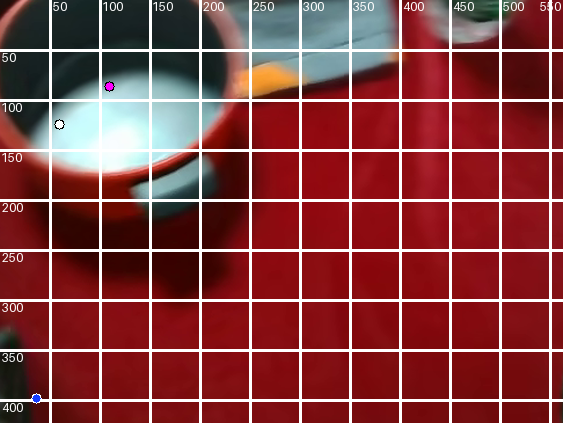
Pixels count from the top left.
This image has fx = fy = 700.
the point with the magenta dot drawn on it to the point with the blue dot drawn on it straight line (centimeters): 20.5
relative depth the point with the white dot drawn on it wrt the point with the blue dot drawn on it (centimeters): 6.4
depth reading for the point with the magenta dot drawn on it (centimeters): 47.0
